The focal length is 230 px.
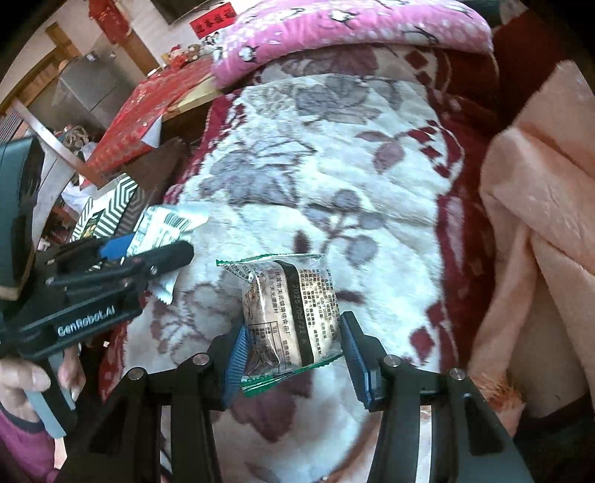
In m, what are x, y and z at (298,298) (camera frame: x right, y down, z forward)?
(0.002, 0.020, 0.107)

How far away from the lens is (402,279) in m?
0.152

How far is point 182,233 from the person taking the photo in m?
0.150

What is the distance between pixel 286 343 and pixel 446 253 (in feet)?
0.462

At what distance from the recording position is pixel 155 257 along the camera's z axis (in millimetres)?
125

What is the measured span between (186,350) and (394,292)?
6.93 inches

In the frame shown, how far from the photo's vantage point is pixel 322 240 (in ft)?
0.597

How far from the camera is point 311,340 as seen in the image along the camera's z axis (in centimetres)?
10.2

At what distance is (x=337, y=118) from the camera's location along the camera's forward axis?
254mm

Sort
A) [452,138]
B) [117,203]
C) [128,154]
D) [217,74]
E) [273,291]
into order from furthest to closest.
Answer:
1. [128,154]
2. [217,74]
3. [117,203]
4. [452,138]
5. [273,291]

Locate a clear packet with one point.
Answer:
(290, 316)

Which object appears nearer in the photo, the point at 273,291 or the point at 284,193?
the point at 273,291

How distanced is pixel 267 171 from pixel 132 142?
0.772m

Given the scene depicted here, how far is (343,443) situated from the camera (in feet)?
0.386

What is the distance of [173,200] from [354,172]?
0.234m

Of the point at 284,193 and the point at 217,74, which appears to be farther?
the point at 217,74

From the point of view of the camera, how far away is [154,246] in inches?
5.72

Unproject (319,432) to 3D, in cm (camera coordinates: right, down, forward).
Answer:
(1.8, 12.4, 12.5)
